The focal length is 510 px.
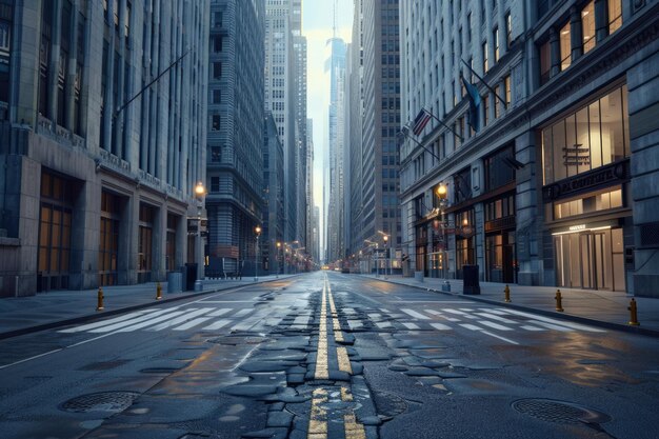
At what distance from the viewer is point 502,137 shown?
39031 mm

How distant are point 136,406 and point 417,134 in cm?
4740

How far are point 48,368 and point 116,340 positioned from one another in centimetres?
321

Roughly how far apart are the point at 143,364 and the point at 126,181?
31.4 m

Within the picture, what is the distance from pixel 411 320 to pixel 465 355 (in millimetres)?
6002

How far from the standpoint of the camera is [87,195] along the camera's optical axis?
31.0 meters

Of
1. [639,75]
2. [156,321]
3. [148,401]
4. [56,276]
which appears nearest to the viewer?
[148,401]

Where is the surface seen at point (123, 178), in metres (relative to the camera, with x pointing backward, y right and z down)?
(-36.31, -14.58, -2.91)

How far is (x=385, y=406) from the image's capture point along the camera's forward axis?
5.75 metres

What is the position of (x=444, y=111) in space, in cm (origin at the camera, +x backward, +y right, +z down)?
(-5434, 1222, -1150)

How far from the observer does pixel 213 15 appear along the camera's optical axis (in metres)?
72.6

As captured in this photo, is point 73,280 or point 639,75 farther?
point 73,280

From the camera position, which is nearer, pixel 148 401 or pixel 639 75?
pixel 148 401

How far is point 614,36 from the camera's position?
963 inches

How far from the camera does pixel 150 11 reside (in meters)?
43.4

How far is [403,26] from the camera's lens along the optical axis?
78.8 m

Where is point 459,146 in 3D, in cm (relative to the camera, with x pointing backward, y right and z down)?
(-4906, 1245, -695)

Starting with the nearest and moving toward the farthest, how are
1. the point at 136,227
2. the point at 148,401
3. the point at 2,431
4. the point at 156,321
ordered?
the point at 2,431
the point at 148,401
the point at 156,321
the point at 136,227

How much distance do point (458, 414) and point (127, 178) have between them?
35.6 metres

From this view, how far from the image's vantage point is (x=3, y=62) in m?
24.4

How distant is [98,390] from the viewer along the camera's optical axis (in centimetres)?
673

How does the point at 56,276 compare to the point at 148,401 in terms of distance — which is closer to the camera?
the point at 148,401

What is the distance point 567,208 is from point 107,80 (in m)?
31.4
